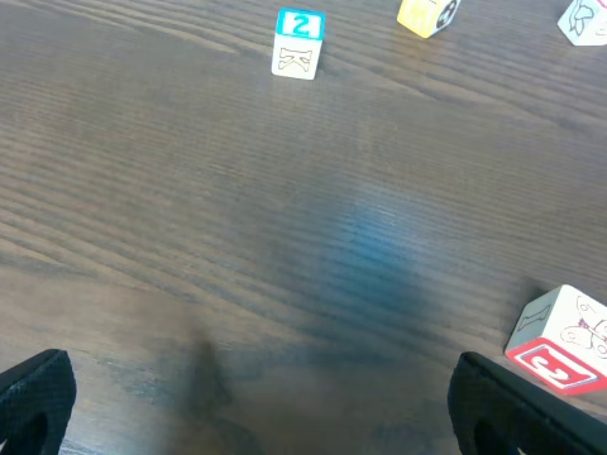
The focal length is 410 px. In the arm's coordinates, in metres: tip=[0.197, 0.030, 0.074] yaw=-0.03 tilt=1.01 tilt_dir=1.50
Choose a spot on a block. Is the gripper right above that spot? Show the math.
Block: pixel (565, 346)
Where the gripper would land: (241, 419)
Error right in the image: about 0.128 m
Error up in the image: about 0.024 m
Image right, in the arm's axes = (cos(yaw), sin(yaw)) = (cos(-0.03), sin(-0.03)) = (1.000, -0.030)
Image up, in the arm's axes = (-sin(yaw), cos(yaw)) = (0.030, 1.000)
Move = error right * image right + error up * image up = 0.128 * (1.000, -0.030) + 0.024 * (0.030, 1.000) = (0.129, 0.020) m
Goal = tip + move = (0.197, 0.030) + (0.129, 0.020) = (0.326, 0.050) m
Length of the move = sqrt(0.129^2 + 0.020^2) = 0.131 m
Lined up (within 0.02 m)? 0.131 >= 0.02, so no
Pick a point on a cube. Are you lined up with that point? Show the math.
Cube: pixel (593, 19)
Where the gripper would land: (241, 419)
Error right in the image: about 0.251 m
Error up in the image: about 0.269 m
Image right, in the arm's axes = (cos(yaw), sin(yaw)) = (cos(-0.03), sin(-0.03)) = (1.000, -0.030)
Image up, in the arm's axes = (-sin(yaw), cos(yaw)) = (0.030, 1.000)
Move = error right * image right + error up * image up = 0.251 * (1.000, -0.030) + 0.269 * (0.030, 1.000) = (0.259, 0.261) m
Goal = tip + move = (0.197, 0.030) + (0.259, 0.261) = (0.456, 0.291) m
Length of the move = sqrt(0.259^2 + 0.261^2) = 0.368 m
Lined up (within 0.02 m)? 0.368 >= 0.02, so no
